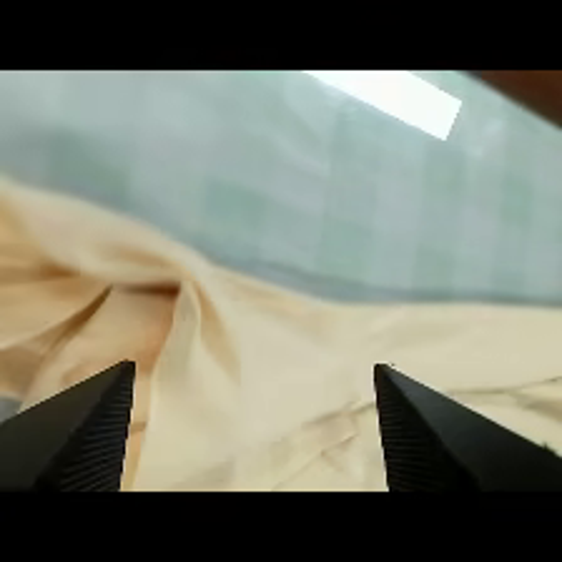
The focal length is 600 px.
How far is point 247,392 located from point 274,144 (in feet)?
0.450

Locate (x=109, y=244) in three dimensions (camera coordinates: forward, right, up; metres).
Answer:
(0.280, -0.071, 0.021)

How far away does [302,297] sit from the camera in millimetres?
343

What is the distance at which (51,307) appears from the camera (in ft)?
0.877

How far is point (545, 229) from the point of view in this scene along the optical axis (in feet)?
1.540

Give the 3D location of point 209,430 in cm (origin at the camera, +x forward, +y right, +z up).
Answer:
(31.1, -2.7, -7.2)

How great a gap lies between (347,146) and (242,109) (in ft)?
0.248

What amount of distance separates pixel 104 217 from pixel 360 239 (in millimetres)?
159

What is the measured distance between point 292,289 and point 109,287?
106 mm

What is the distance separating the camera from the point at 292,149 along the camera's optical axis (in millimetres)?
341

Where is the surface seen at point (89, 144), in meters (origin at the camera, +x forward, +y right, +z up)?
(0.274, -0.079, 0.067)

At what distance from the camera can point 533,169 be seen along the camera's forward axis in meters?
0.456

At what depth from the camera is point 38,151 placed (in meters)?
0.262

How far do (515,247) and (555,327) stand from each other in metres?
0.079

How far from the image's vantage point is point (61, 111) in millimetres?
267

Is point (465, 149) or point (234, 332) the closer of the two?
point (234, 332)

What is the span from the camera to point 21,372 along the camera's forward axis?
0.861 ft

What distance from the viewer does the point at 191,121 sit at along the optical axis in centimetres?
30.2

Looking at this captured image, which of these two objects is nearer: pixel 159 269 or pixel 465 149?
pixel 159 269

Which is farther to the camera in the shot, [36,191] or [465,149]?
[465,149]

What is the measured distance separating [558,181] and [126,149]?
35.2 cm
